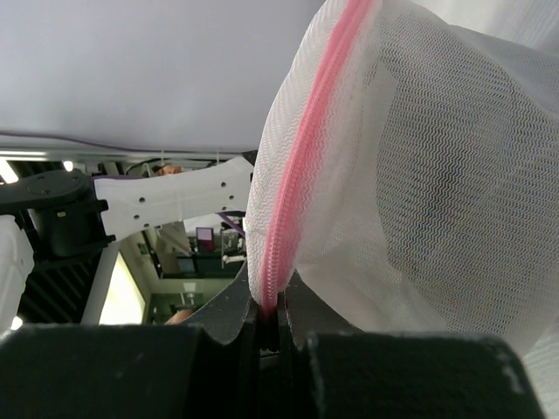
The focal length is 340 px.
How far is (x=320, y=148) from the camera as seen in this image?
0.089 m

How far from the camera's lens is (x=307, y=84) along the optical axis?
91mm

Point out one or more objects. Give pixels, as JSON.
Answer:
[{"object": "mesh", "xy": [437, 201]}]

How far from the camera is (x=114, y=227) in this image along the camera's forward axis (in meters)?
0.393

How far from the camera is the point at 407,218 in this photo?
0.395 ft

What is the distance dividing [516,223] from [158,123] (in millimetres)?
804

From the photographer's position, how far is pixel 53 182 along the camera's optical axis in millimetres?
360

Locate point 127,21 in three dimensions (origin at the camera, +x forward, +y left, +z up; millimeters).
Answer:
(616, 277, 348)

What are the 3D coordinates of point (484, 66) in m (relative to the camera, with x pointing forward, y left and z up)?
(0.112, -0.068, 0.048)

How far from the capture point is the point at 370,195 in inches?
4.82

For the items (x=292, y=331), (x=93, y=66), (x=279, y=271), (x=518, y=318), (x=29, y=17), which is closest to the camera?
(x=292, y=331)

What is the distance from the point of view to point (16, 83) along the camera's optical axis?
69.3 centimetres

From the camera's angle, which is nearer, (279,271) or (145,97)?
(279,271)

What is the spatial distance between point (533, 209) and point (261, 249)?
0.298ft

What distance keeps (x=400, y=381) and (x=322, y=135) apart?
67mm

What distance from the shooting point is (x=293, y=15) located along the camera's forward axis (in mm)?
627

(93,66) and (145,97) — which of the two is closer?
(93,66)
